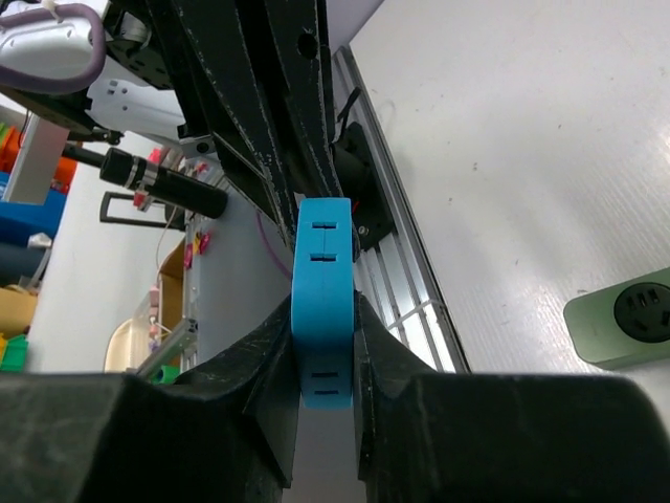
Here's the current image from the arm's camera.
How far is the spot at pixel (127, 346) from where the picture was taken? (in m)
It's about 1.265 m away.
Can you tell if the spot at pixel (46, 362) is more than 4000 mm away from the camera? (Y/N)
N
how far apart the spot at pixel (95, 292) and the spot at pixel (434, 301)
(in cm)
Best guess: 218.6 cm.
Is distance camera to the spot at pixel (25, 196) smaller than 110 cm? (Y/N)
Y
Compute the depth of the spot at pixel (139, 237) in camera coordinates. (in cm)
237.8 cm from the camera.
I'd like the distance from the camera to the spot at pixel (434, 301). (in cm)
40.5 cm, roughly.
